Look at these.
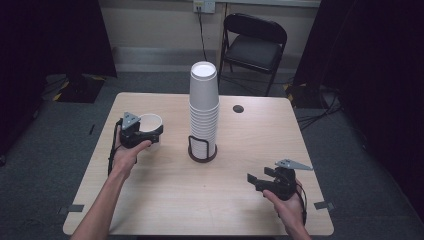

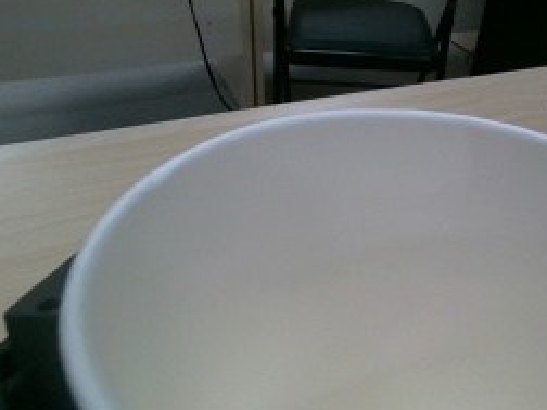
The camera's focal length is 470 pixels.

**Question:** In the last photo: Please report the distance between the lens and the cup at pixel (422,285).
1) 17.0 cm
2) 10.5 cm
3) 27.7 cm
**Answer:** 2

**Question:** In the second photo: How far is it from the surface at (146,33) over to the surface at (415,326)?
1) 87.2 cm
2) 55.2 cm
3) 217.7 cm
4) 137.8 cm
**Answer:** 4

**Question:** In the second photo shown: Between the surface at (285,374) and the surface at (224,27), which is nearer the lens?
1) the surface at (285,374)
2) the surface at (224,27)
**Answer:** 1

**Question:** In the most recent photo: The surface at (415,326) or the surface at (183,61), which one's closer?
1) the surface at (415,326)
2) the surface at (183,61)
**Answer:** 1

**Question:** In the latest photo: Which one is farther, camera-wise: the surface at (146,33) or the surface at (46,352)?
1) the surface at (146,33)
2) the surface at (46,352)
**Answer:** 1

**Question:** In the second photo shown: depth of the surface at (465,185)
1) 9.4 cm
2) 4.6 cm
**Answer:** 1

